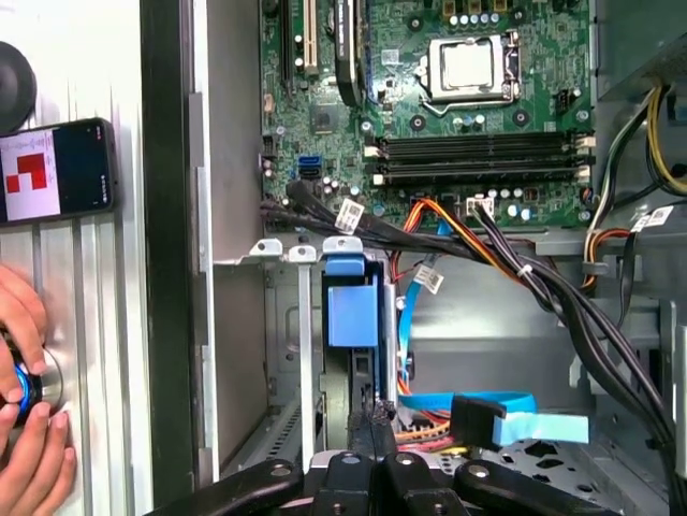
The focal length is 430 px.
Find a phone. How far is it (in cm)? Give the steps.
Pixel: (58, 169)
Edge pixels: (51, 126), (61, 218)
Size in pixels = √((61 − 51)² + (218 − 126)²) = 93 px
Actual size ≈ 7.9 cm
Depth = focal length × actual size ÷ size in pixels = 430 × 7.9 ÷ 93 = 36.5 cm
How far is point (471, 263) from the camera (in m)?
0.33
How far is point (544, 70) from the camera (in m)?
0.31
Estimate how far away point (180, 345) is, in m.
0.18
